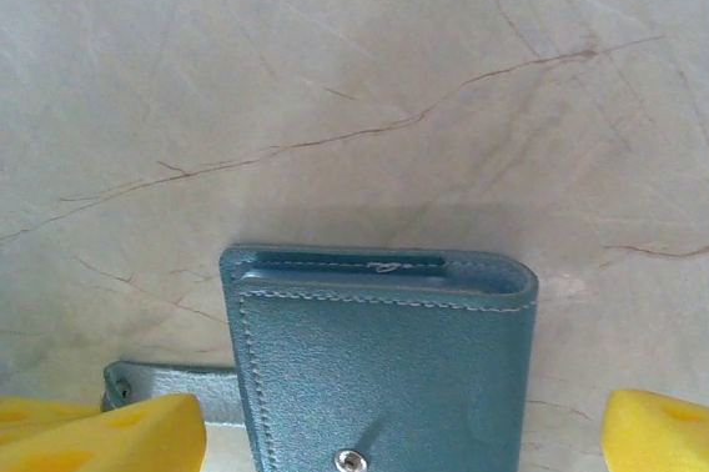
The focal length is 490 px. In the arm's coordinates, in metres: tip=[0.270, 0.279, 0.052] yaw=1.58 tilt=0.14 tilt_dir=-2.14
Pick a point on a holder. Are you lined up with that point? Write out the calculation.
Holder: pixel (388, 382)
Spot straight below the gripper: (411, 353)
Offset right in the picture: about -0.005 m
Offset up in the picture: about -0.009 m
Picture right, in the arm's axes = (cos(yaw), sin(yaw)) = (cos(1.58), sin(1.58)) = (-0.009, 1.000)
Picture up, in the arm's axes = (-sin(yaw), cos(yaw)) = (-1.000, -0.009)
Move = offset right * picture right + offset up * picture up = -0.005 * (-0.009, 1.000) + (-0.009) * (-1.000, -0.009) = (0.009, -0.005) m
Goal = tip + move = (0.270, 0.279) + (0.009, -0.005) = (0.279, 0.274) m
Length of the move = sqrt(0.009^2 + (-0.005)^2) = 0.010 m
Lined up (within 0.02 m)? 0.010 < 0.02, so yes
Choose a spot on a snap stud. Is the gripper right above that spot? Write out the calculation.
Snap stud: pixel (352, 465)
Spot straight below the gripper: (411, 353)
Offset right in the picture: about -0.016 m
Offset up in the picture: about -0.038 m
Picture right, in the arm's axes = (cos(yaw), sin(yaw)) = (cos(1.58), sin(1.58)) = (-0.009, 1.000)
Picture up, in the arm's axes = (-sin(yaw), cos(yaw)) = (-1.000, -0.009)
Move = offset right * picture right + offset up * picture up = -0.016 * (-0.009, 1.000) + (-0.038) * (-1.000, -0.009) = (0.038, -0.016) m
Goal = tip + move = (0.270, 0.279) + (0.038, -0.016) = (0.308, 0.263) m
Length of the move = sqrt(0.038^2 + (-0.016)^2) = 0.041 m
Lined up (within 0.02 m)? 0.041 >= 0.02, so no
